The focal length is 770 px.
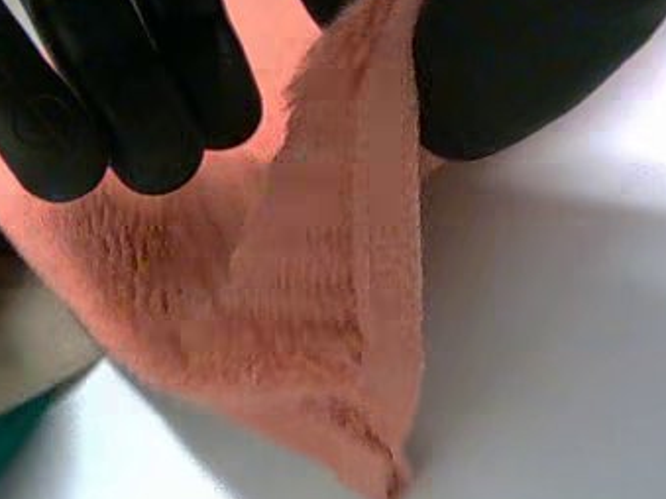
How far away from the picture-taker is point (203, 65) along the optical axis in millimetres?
128

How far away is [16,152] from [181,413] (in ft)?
0.267

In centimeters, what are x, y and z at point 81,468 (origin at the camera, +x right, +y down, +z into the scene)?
(-5.9, 5.2, 17.9)

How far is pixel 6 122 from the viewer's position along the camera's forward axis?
10.9cm

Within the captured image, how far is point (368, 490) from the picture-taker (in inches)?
5.14

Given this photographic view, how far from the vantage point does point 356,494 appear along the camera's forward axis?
13.3cm

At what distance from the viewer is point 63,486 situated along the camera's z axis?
0.587 feet

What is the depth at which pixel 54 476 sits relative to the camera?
18.3cm

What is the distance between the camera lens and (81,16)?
114mm

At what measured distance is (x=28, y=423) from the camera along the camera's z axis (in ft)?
0.669

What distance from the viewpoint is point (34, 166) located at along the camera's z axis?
111 mm

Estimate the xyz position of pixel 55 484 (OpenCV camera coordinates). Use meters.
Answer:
(-0.066, 0.056, 0.181)

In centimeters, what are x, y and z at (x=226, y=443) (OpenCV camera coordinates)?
(-2.2, 3.9, 15.8)
